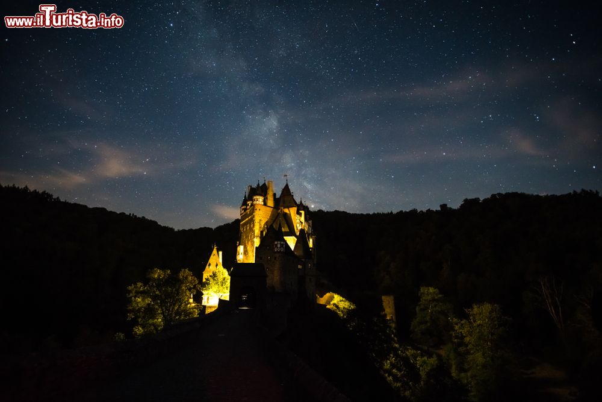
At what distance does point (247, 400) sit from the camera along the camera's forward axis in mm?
7711

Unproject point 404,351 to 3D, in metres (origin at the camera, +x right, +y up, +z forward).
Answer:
(14.24, -20.76, 47.34)

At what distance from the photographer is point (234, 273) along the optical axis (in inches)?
1499

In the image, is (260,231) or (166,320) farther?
(260,231)

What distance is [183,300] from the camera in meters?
36.3

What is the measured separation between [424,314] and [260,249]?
30.7m

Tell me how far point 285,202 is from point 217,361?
51495mm

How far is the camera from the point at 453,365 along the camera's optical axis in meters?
42.8

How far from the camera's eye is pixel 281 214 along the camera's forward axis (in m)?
58.6

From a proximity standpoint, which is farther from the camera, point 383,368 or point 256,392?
point 383,368

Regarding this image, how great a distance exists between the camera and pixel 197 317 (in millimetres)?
20453

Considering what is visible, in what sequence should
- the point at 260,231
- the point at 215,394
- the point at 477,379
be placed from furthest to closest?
the point at 260,231 → the point at 477,379 → the point at 215,394

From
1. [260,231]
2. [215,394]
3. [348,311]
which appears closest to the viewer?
[215,394]

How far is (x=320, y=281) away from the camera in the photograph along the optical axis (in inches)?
2675

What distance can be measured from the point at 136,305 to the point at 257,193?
101 feet

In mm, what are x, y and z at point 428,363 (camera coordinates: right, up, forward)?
(16460, -20836, 44156)

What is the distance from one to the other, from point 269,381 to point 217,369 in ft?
6.52

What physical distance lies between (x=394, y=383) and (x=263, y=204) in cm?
3529

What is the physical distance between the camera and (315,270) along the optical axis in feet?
195

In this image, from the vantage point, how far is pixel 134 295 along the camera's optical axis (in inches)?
1433

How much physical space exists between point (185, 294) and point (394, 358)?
81.7 ft

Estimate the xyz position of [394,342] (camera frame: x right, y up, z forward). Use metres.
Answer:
(12.87, -19.50, 47.50)

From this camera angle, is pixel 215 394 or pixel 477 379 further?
pixel 477 379
